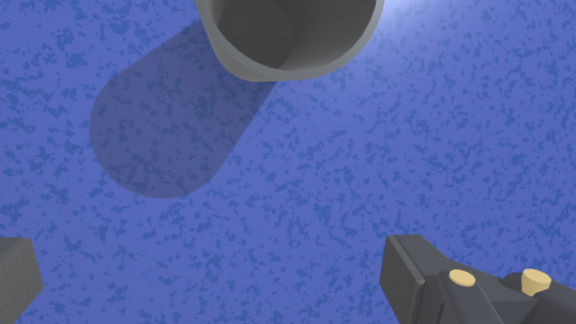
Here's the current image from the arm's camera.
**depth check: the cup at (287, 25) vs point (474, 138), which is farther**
point (474, 138)

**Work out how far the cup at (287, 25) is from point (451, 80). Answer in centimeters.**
10.8 centimeters

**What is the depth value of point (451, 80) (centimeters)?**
22.6 centimeters

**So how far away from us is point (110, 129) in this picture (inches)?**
7.1 inches

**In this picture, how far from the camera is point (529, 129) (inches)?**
9.6 inches

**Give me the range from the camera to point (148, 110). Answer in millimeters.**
183 millimeters

